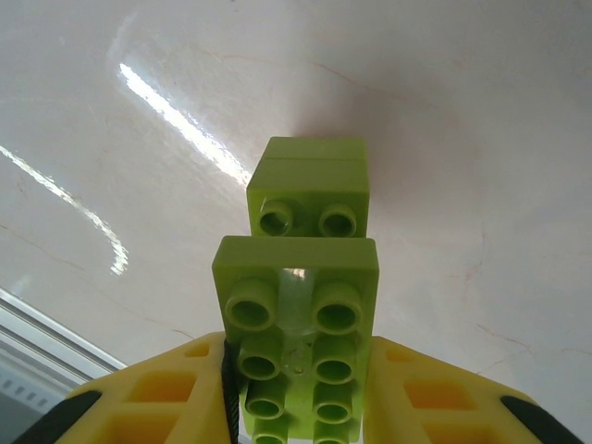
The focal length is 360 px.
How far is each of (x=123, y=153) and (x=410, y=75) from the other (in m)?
0.14

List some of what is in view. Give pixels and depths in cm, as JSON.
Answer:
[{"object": "carrot", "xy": [309, 180], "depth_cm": 9.3}, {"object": "long lime-green brick", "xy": [297, 325], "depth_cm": 7.7}]

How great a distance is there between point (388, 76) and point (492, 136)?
0.05 meters

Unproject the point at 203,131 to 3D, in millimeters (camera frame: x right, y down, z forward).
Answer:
(-42, -42, 168)

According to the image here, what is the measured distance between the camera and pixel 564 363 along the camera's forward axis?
0.22 m

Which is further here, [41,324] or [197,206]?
[41,324]

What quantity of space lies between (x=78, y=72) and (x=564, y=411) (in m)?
0.35

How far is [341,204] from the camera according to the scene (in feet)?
0.29

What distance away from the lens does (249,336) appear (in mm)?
79

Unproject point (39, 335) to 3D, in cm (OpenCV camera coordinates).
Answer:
(-19.1, 8.5, 26.9)

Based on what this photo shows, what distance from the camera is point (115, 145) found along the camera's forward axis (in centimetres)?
17.7

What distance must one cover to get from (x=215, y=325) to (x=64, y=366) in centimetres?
14.9

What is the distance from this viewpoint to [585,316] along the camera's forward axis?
0.20 m

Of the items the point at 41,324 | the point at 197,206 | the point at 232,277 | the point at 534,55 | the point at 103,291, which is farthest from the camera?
the point at 41,324

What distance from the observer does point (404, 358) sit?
7.7 centimetres

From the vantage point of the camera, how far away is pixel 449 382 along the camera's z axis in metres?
0.07

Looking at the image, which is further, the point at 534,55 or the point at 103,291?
the point at 103,291

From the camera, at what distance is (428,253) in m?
0.19
